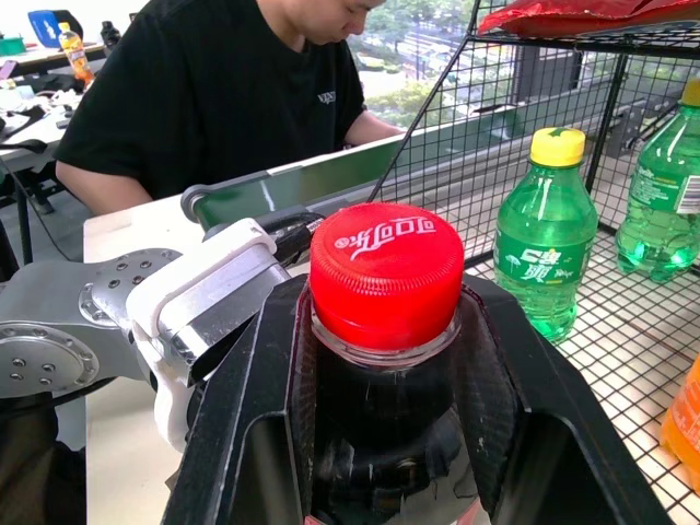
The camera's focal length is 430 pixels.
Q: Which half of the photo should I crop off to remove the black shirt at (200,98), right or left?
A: left
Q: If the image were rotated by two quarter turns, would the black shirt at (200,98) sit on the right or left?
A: right
